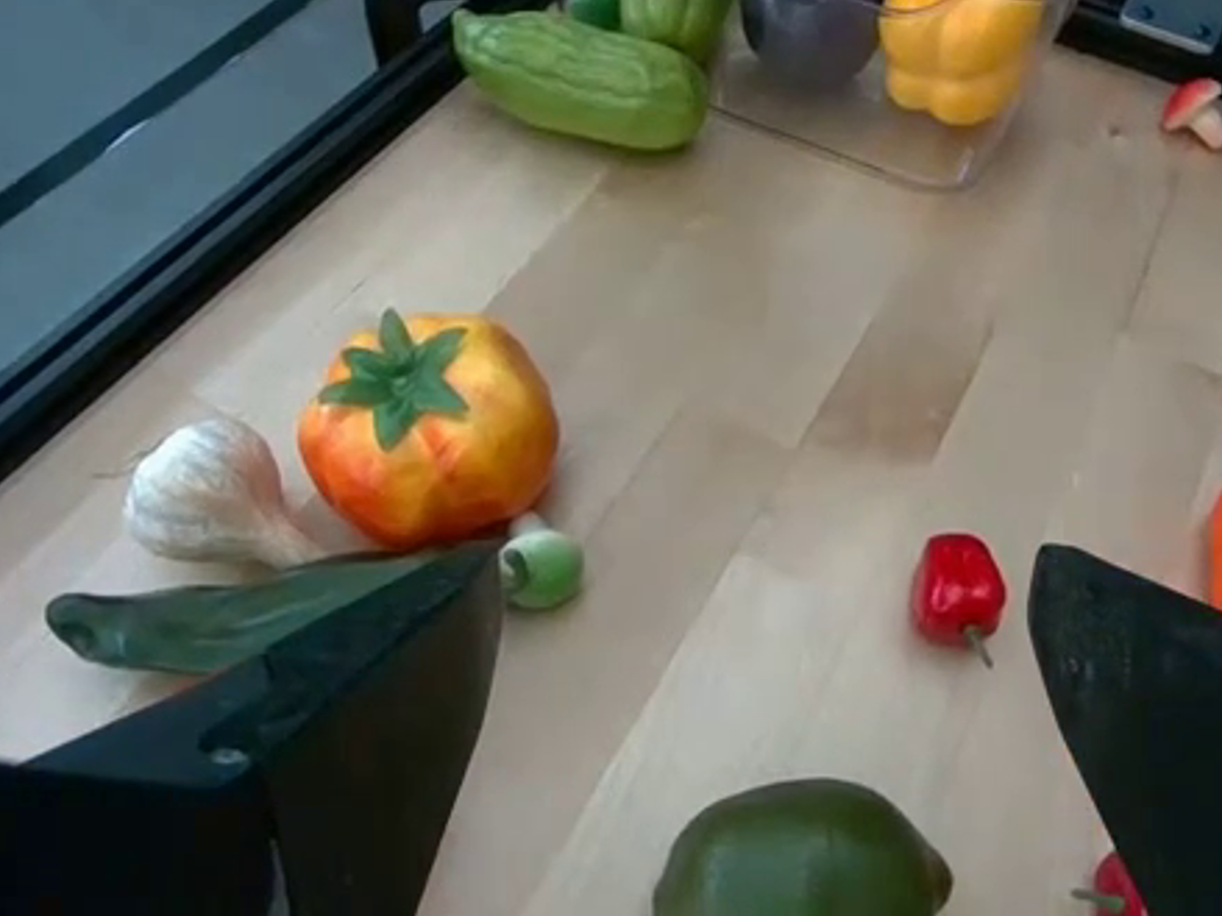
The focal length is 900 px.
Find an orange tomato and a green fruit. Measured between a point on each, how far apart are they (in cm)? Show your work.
Orange tomato: pixel (427, 435), depth ≈ 27.0 cm
Green fruit: pixel (800, 850), depth ≈ 22.4 cm
Gap in the image plane ≈ 14.8 cm
Depth gap = 27.0 − 22.4 = 4.6 cm
Total distance = √(gap in the image plane² + depth gap²) = √(14.8² + 4.6²) = 15.5 cm
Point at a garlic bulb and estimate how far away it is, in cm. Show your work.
Pixel: (204, 510)
Edges: (171, 434), (236, 560)
Apparent size = √((236 − 171)² + (560 − 434)²) = 142 px
Physical size ≈ 4.5 cm
Depth = focal length × physical size ÷ apparent size = 900 × 4.5 ÷ 142 = 28.5 cm
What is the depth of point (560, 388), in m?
0.354
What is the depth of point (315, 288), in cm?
37.7
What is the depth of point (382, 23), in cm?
46.2
